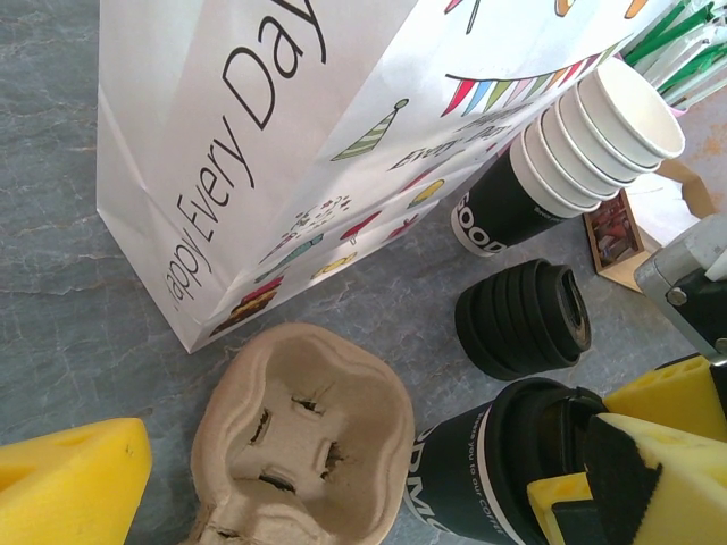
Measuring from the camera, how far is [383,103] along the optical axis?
107mm

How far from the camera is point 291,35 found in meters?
0.101

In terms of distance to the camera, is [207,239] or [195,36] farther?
[207,239]

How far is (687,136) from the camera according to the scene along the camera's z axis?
0.692 metres

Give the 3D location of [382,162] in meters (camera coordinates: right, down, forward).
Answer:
(0.009, -0.039, 0.158)

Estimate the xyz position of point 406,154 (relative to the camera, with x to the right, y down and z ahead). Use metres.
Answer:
(0.018, -0.045, 0.169)

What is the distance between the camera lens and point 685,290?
0.145m

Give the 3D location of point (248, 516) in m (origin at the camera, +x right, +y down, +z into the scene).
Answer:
(-0.048, 0.106, 0.194)

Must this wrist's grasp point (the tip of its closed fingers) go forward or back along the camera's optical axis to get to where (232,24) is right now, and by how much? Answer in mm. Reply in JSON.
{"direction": "forward", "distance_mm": 19}

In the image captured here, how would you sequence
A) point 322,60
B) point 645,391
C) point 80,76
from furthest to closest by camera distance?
point 80,76
point 645,391
point 322,60

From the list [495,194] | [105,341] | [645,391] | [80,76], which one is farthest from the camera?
[495,194]

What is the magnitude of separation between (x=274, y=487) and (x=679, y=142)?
0.348 meters

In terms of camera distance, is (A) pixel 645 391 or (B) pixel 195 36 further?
(A) pixel 645 391

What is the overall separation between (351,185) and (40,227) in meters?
0.211

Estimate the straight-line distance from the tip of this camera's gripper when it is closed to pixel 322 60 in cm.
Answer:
8.3

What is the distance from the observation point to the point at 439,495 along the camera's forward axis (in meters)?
0.255

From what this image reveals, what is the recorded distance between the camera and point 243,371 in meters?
0.218

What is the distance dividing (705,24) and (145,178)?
0.427 m

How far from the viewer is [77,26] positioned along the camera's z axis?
0.333 metres

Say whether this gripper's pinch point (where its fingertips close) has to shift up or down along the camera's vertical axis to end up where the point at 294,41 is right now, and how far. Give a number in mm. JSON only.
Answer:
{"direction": "up", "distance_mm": 88}

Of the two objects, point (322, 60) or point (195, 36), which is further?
point (195, 36)

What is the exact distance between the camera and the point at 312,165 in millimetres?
119

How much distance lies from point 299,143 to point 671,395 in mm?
209

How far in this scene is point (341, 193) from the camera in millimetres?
163

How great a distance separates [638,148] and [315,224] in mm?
238

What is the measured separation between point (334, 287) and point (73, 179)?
188 mm

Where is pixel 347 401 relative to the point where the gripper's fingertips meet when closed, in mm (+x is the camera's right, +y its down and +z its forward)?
(-8, 41, 172)
